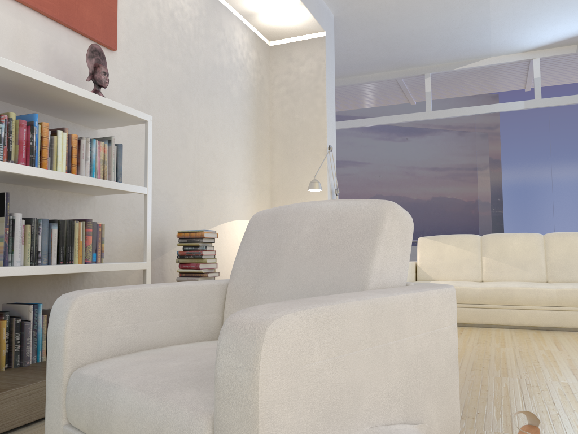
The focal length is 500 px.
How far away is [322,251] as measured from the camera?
157cm

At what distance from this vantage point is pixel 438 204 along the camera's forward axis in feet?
44.3

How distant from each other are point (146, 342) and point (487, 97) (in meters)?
15.1

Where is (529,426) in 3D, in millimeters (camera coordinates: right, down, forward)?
(802, 699, 1668)

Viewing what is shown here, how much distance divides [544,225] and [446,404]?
259 inches

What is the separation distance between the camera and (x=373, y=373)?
1140 mm

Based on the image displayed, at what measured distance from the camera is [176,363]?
52.2 inches

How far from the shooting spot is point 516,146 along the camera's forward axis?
7.35 meters

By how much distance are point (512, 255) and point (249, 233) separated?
386 centimetres

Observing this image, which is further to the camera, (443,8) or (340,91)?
(340,91)

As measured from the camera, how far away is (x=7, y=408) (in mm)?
1911

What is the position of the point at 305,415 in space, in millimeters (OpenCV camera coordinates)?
(32, 381, 963)

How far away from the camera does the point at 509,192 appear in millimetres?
7343

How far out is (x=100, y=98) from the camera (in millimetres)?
2774

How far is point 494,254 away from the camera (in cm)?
500

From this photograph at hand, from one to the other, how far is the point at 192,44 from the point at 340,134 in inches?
339

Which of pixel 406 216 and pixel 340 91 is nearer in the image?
pixel 406 216

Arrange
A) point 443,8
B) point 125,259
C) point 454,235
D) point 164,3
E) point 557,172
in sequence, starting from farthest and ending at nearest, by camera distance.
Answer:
point 557,172 > point 443,8 > point 454,235 > point 164,3 > point 125,259

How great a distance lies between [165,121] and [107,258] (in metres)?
1.27

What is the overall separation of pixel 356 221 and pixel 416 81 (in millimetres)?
7420

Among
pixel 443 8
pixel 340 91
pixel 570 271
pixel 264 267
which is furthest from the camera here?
pixel 340 91

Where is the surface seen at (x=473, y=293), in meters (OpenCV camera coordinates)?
(1.66, 0.69, 4.48)

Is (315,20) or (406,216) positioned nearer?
(406,216)
